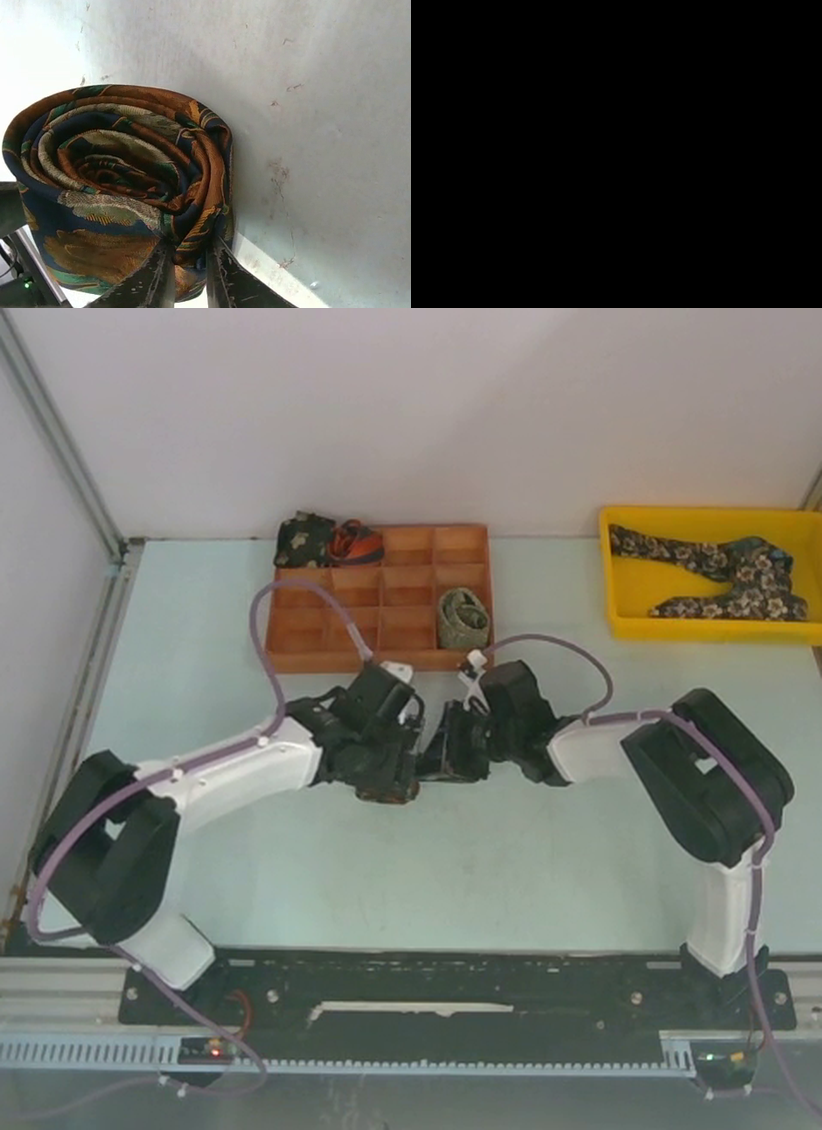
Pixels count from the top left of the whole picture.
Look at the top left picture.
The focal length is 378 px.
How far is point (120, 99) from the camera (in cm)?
15.5
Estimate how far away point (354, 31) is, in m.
0.098
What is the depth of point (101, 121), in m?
0.152
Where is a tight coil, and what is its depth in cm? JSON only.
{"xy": [117, 181], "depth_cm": 15.0}
